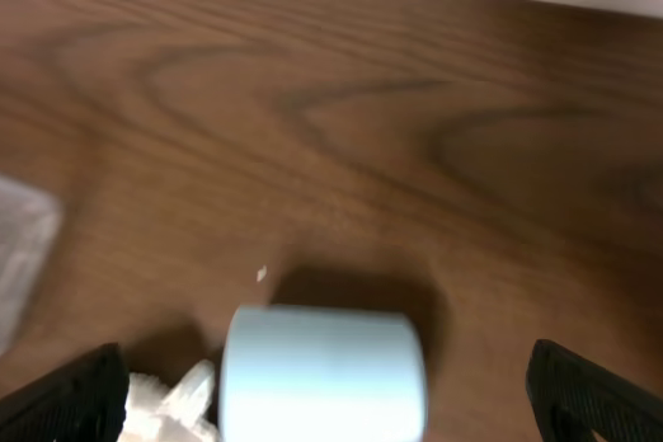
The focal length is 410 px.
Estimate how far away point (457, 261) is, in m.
0.233
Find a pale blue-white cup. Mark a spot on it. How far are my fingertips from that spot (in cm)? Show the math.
Where the fingertips would meet: at (316, 378), depth: about 9.5 cm
Pale blue-white cup: at (323, 380), depth: about 16.6 cm
Forward = object depth - fingertip depth = 16.6 - 9.5 = 7.1 cm
Right of the fingertips: about 0.2 cm
Down from the fingertips: about 2.7 cm
Straight-line distance = sqrt(forward^2 + right^2 + down^2) = sqrt(7.1^2 + 0.2^2 + 2.7^2) = 7.6 cm
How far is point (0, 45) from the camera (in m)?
0.309
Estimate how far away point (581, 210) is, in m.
0.229
